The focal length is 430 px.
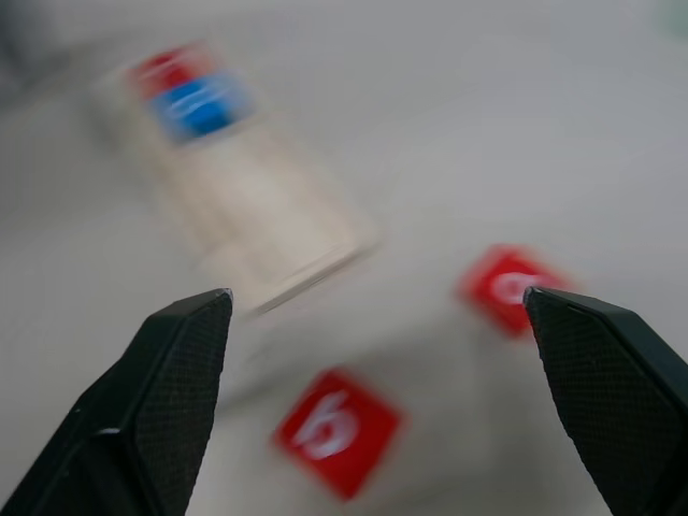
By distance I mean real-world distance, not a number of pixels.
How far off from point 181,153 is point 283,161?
0.05m

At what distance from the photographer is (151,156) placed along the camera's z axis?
0.20m

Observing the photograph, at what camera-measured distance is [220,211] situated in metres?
0.19

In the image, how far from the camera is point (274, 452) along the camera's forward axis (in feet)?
0.43

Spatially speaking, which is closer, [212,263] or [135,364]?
[135,364]

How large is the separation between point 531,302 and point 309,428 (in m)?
0.08

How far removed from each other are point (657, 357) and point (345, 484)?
93 mm

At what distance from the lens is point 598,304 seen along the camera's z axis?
81 millimetres

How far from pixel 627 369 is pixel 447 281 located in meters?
0.10

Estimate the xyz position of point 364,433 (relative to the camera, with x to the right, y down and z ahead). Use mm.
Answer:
(8, 55, 132)

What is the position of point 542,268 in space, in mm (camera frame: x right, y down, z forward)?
(79, 4, 163)

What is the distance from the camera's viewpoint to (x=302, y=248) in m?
0.18

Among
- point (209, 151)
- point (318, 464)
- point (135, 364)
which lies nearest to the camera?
point (135, 364)

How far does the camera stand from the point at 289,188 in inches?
7.74

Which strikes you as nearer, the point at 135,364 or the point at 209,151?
the point at 135,364

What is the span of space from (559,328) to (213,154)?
0.565 ft

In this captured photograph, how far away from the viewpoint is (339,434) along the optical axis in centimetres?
13.2

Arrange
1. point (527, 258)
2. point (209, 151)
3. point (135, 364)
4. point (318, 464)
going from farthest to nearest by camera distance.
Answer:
point (209, 151) → point (527, 258) → point (318, 464) → point (135, 364)

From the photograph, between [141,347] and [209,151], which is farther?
[209,151]

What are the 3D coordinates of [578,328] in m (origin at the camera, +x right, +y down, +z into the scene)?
(0.046, 0.013, 0.080)

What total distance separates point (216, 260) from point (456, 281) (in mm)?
97

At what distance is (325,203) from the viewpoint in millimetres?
193

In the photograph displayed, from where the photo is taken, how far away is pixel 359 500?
125mm
